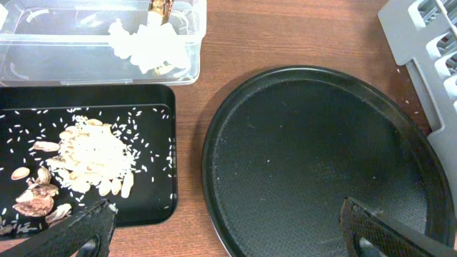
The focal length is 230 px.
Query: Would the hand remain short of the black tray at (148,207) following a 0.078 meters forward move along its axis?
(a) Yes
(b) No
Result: a
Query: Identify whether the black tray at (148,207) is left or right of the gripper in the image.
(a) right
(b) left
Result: b
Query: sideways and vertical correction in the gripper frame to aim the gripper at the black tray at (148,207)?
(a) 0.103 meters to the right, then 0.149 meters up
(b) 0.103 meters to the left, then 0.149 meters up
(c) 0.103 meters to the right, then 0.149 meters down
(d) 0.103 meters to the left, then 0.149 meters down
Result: d
